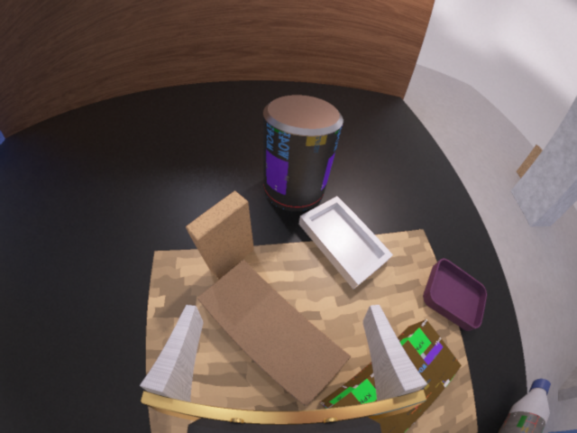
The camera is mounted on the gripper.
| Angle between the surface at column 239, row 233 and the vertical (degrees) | 0° |
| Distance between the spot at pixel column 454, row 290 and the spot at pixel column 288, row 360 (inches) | 8 inches |
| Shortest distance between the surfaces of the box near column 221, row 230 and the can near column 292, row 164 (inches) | 2 inches |
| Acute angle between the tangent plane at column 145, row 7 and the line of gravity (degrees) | 0° |
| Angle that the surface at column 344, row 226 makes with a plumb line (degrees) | 90° |
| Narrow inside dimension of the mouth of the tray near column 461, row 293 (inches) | 2 inches |
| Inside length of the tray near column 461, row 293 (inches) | 3 inches |
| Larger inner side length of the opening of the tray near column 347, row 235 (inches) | 3 inches |
